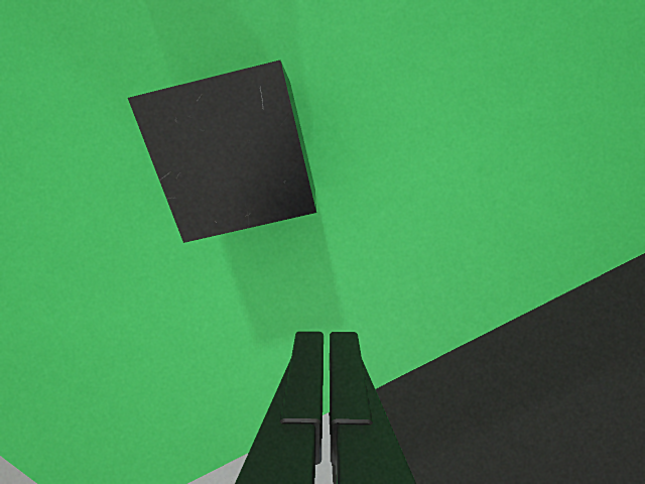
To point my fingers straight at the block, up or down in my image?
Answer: up
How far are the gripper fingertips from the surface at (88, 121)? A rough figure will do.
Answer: 14 cm
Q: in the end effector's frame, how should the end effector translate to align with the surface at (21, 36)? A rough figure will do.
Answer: left: 12 cm, up: 11 cm
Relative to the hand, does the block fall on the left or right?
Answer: left
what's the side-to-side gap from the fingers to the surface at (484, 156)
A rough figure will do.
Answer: right: 7 cm
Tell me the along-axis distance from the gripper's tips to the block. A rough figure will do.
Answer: 1 cm
